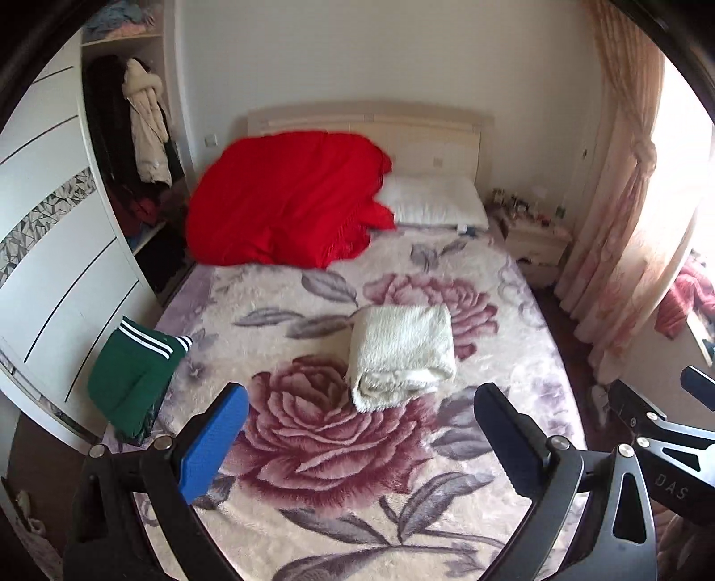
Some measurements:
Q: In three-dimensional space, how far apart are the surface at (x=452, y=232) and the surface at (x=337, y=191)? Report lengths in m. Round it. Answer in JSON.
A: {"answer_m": 0.51}
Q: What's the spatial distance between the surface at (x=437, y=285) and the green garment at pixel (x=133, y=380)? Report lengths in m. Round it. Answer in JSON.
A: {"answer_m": 0.94}
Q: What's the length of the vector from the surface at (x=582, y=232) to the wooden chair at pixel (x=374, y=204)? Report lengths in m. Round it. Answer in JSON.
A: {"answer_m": null}
